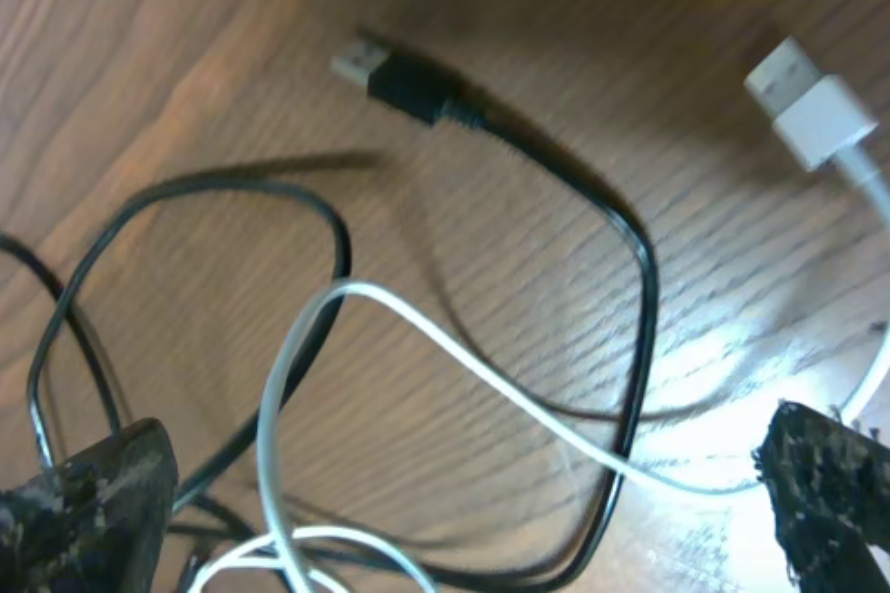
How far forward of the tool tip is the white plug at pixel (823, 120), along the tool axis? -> approx. 4.9 cm
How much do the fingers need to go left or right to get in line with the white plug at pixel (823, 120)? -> 7.5 cm right
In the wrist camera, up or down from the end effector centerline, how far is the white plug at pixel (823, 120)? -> 4.8 cm up
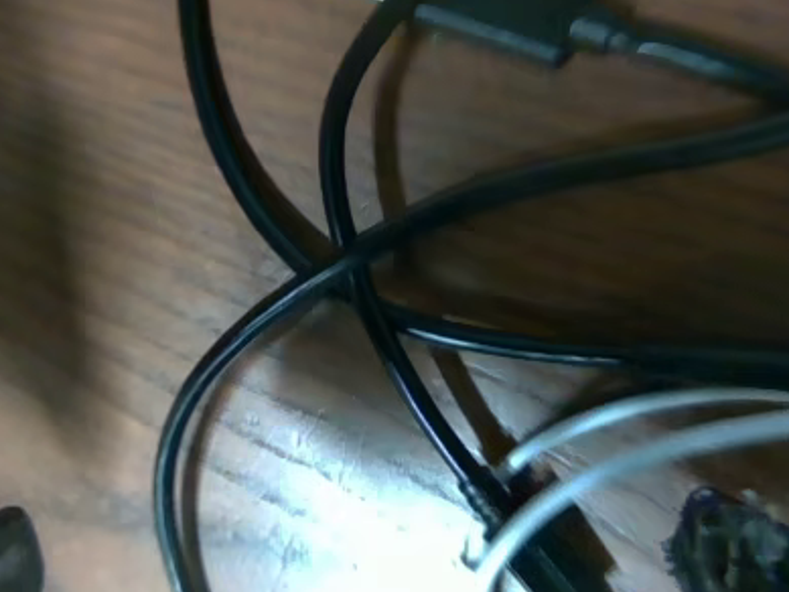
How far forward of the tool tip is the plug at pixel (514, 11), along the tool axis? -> approx. 4.0 cm
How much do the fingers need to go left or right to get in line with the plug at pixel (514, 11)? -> 2.7 cm right
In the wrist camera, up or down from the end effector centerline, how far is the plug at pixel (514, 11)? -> 7.4 cm up
